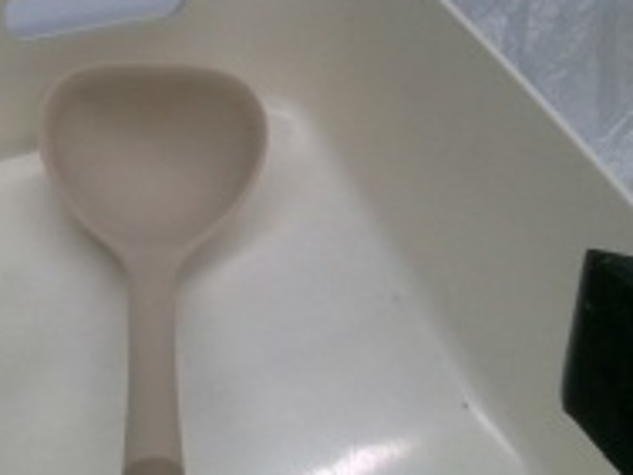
> the spot at pixel (304, 257) vs the spot at pixel (503, 85), which is further away
spot at pixel (304, 257)
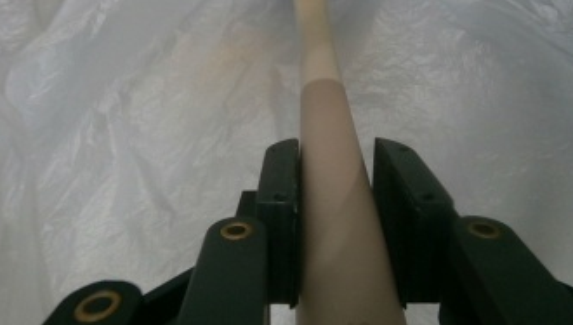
> the spoon handle near (334, 202) vs the spot at pixel (9, 172), which is further away
spot at pixel (9, 172)
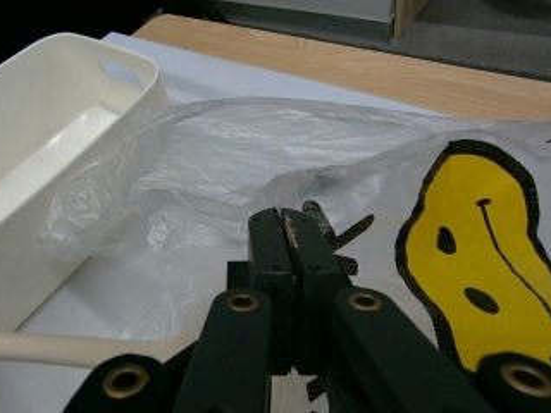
> the spoon handle near (7, 345) vs the cream plastic tub near (7, 172), which is further away
cream plastic tub
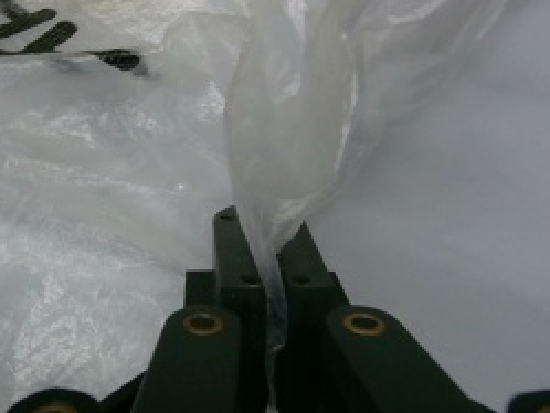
> the spot at pixel (244, 312) vs the spot at pixel (529, 367), which is further away
spot at pixel (529, 367)
